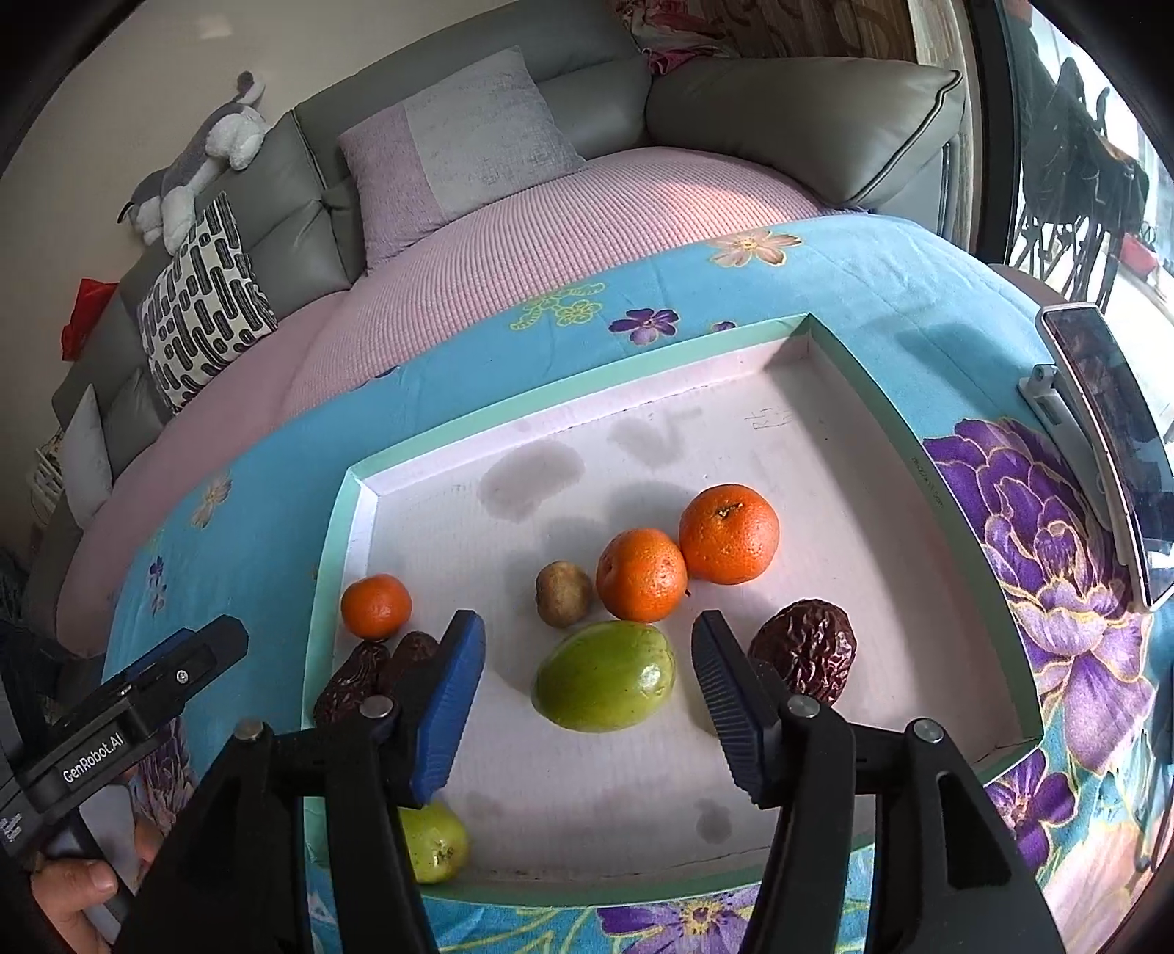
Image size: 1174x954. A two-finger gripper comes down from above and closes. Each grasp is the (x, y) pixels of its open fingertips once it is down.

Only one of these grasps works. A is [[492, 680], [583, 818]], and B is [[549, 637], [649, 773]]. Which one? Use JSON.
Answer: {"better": "B", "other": "misses"}

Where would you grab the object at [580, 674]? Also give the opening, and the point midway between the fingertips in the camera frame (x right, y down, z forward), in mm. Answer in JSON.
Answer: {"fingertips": [[606, 614], [611, 762]], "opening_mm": 59, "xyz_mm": [9, 68, 160]}

